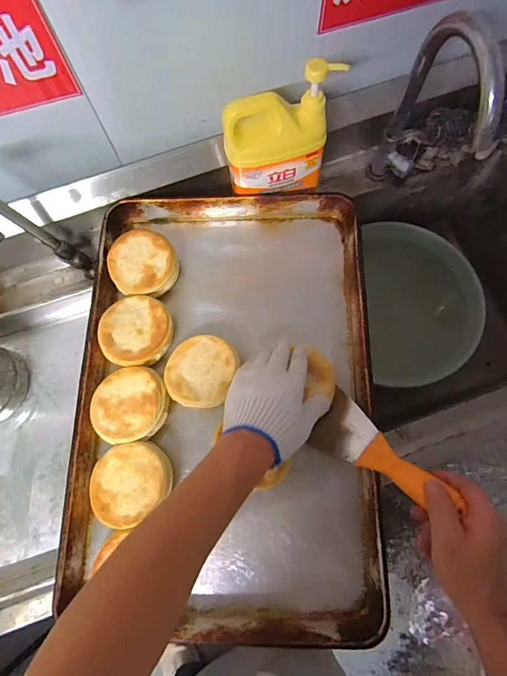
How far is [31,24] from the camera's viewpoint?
1.452 ft

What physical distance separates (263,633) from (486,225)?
0.88 metres

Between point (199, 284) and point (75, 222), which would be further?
point (75, 222)

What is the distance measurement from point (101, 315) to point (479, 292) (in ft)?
2.33

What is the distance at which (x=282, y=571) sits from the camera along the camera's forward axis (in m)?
0.50

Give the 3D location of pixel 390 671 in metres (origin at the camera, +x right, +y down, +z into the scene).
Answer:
(0.436, 1.062, 1.197)

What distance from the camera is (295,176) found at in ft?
1.96

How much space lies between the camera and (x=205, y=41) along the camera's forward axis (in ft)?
1.72

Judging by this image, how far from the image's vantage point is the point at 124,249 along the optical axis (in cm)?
59.2

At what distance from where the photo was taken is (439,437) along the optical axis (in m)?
0.58

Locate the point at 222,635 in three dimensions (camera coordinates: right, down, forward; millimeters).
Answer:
(-37, 360, 455)

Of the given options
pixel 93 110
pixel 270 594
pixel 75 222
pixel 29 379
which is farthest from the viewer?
pixel 75 222

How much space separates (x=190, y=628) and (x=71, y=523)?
0.655 feet

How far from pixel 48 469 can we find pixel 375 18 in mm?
845

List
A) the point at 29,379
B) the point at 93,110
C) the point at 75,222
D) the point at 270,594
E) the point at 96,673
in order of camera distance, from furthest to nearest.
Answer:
the point at 75,222
the point at 29,379
the point at 93,110
the point at 270,594
the point at 96,673

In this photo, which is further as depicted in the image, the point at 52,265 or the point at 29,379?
the point at 52,265

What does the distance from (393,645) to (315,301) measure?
1265 mm

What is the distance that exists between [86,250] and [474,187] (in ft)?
2.68

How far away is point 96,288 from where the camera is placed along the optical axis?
0.58 m

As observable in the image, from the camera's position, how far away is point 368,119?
0.69 meters

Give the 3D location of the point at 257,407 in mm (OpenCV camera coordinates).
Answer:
(5, 78, 423)

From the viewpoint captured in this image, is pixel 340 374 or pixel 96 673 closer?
pixel 96 673

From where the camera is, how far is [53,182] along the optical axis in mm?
629
